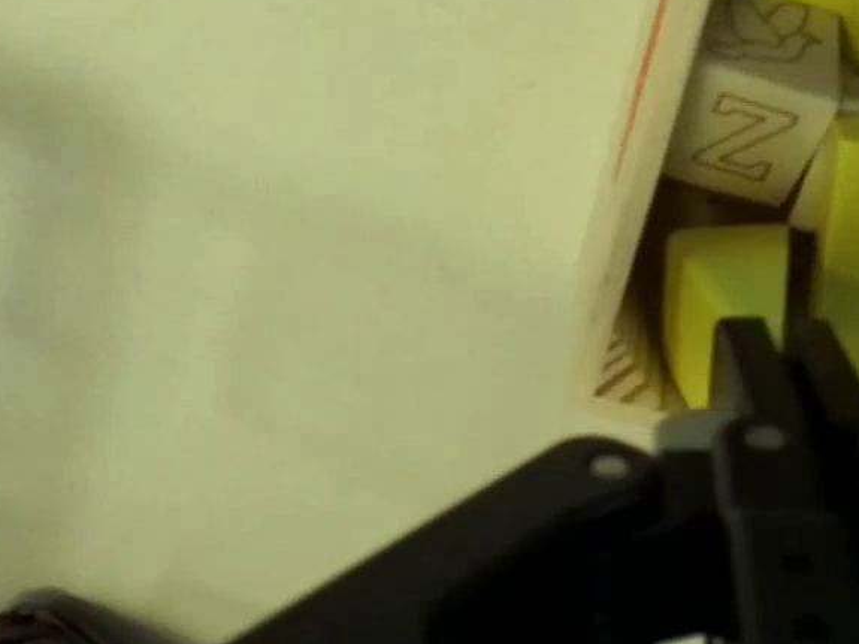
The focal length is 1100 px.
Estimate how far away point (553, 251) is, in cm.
26.3
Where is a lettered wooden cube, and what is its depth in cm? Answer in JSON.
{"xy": [765, 78], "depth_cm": 19.4}
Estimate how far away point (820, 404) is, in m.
0.14
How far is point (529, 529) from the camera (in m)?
0.11
